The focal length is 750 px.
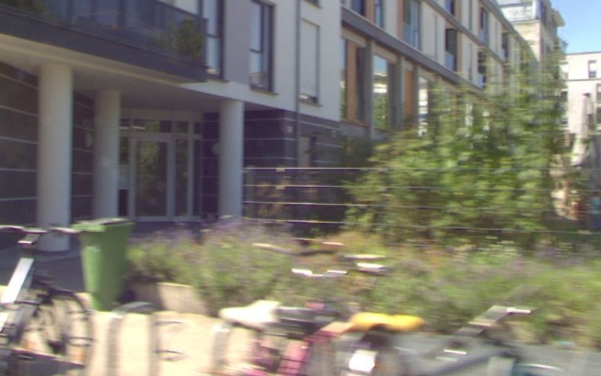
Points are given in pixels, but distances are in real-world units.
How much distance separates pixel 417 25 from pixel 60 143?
25895 millimetres

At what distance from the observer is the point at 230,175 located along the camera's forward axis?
1777 cm

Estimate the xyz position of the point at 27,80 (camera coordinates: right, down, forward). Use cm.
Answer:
(-507, -191, 1334)

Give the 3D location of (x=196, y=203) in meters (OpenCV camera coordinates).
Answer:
(-3.03, 0.44, 21.28)

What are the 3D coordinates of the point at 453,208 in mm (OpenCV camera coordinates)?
(1650, 206, 8401)

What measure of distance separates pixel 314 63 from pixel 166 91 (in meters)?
6.97

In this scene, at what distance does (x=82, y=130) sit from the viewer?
16.9 meters

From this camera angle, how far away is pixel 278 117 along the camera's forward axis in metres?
20.1

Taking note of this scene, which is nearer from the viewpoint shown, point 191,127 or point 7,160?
point 7,160

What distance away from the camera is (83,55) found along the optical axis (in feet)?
39.2

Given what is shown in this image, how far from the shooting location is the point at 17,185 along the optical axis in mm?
12996

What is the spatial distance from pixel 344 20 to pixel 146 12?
11.8 metres

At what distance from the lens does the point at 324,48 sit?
22.5 metres

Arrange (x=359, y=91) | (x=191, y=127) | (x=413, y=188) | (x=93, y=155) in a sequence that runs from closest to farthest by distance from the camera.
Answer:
1. (x=413, y=188)
2. (x=93, y=155)
3. (x=191, y=127)
4. (x=359, y=91)

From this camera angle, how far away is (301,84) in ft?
69.1

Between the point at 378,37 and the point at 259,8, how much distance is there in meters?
10.9

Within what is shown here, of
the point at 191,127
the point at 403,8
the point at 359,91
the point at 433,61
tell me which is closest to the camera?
the point at 191,127

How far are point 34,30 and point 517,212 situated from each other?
23.1 ft

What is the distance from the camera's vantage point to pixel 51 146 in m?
12.5

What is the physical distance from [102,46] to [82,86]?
3.47 metres

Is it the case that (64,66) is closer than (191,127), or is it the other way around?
(64,66)

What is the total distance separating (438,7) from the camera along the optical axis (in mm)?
37756

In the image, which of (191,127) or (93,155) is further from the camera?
(191,127)
